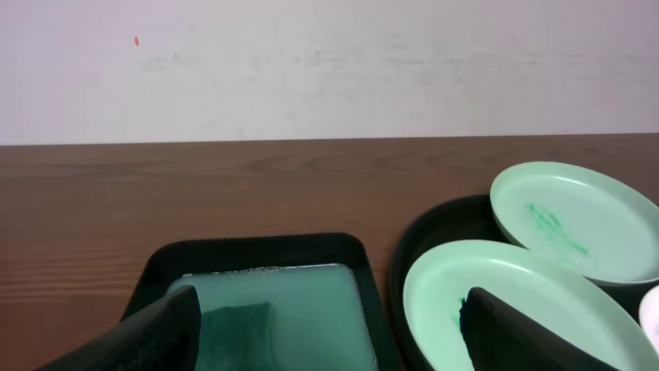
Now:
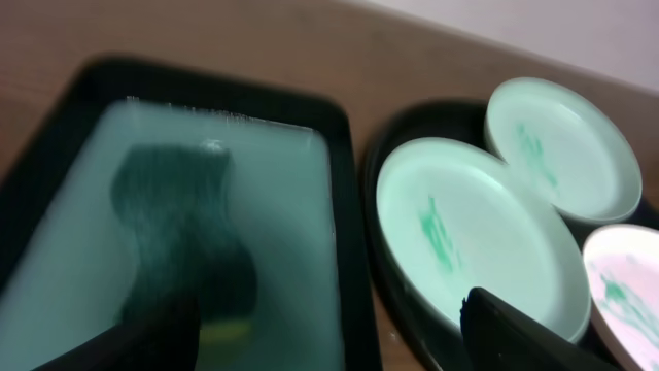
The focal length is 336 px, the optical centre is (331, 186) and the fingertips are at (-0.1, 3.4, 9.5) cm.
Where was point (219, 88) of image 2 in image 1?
[253, 249]
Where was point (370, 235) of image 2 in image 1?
[408, 356]
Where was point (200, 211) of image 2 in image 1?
[249, 362]
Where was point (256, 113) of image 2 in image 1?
[287, 262]
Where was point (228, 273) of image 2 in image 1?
out of view
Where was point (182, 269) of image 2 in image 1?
out of view
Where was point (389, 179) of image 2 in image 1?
[415, 291]
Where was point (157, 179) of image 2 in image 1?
[212, 342]
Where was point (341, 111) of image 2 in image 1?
[356, 242]
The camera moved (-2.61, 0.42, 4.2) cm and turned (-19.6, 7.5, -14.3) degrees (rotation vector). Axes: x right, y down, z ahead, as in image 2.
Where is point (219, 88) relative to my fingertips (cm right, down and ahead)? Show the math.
Same point in image 1: (253, 249)
Lens distortion: small
Without the rotation = (253, 249) rotated by (19.6, -7.5, 14.3) degrees = (205, 106)
Shift in y = 106 - 88 = 18 px
Pixels from centre = 106 - 186 = -80 px
Depth = (focal length * move down - pixels from centre * move ahead) / shift = (336 * 0.42 - (-80) * 4.2) / 18 = (141.12 - (-336)) / 18 = 477.12 / 18 = 26.5 cm
Right of the camera = (x - centre x) * depth / focal length = (219 - 331) * 26.5 / 336 = -8.8 cm
Down from the camera = (y - centre y) * depth / focal length = (88 - 186) * 26.5 / 336 = -7.7 cm
Offset = (right, down, depth) - fingertips = (-8.8, -7.7, 26.5) - (-0.1, 3.4, 9.5) = (-8.7, -11.1, 17.0) cm
Between the fingers? no
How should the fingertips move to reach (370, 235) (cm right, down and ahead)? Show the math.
Same point in image 1: (408, 356)
Lens distortion: small
Without the rotation = (408, 356) rotated by (19.6, -7.5, 14.3) degrees = (332, 235)
Shift in x = 332 - 370 = -38 px
Pixels from centre = 332 - 331 = 1 px
Depth = (focal length * move right - pixels from centre * move ahead) / shift = (336 * (-2.61) - 1 * 4.2) / (-38) = (-876.96 - 4.2) / (-38) = -881.16 / (-38) = 23.2 cm
Right of the camera = (x - centre x) * depth / focal length = (370 - 331) * 23.2 / 336 = 2.7 cm
Down from the camera = (y - centre y) * depth / focal length = (235 - 186) * 23.2 / 336 = 3.4 cm
Offset = (right, down, depth) - fingertips = (2.7, 3.4, 23.2) - (-0.1, 3.4, 9.5) = (2.8, 0.0, 13.7) cm
Between the fingers? no
